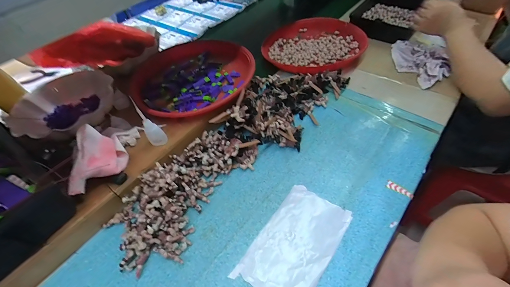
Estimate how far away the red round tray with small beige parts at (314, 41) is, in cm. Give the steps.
Endpoints: (261, 54), (366, 36)
Actual size ≈ 34.7 cm
Size in pixels = √((366 - 261)² + (54 - 36)²) = 107 px
Focal length ≈ 230 px
Distance = focal length × actual size / size in pixels = 230 × 34.7 / 107 = 74.6 cm
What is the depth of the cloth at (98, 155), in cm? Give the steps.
Endpoints: (84, 124), (84, 193)
Actual size ≈ 12.7 cm
Size in pixels = 193 - 124 = 69 px
Distance = focal length × actual size / size in pixels = 230 × 12.7 / 69 = 42.3 cm
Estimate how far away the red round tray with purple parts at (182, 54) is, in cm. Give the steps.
Endpoints: (128, 94), (254, 62)
Actual size ≈ 34.4 cm
Size in pixels = √((254 - 128)² + (94 - 62)²) = 130 px
Distance = focal length × actual size / size in pixels = 230 × 34.4 / 130 = 60.9 cm
